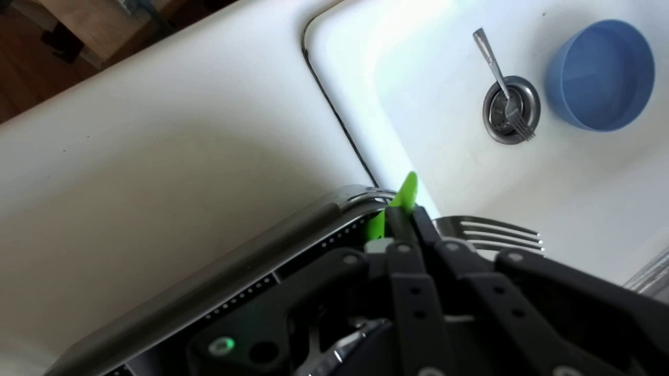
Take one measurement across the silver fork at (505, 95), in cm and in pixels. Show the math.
Physical span ≈ 20.4 cm
Edge pixels: (474, 32), (527, 140)
Apparent span = √((527 − 474)² + (140 − 32)²) = 120 px
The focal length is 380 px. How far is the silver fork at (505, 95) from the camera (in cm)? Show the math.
Distance = focal length × physical span ÷ apparent span = 380 × 20.4 ÷ 120 = 64.6 cm
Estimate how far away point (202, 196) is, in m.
0.36
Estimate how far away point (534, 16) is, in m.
0.62
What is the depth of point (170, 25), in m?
0.42
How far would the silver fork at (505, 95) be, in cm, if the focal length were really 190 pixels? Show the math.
Distance = focal length × physical span ÷ apparent span = 190 × 20.4 ÷ 120 = 32.3 cm
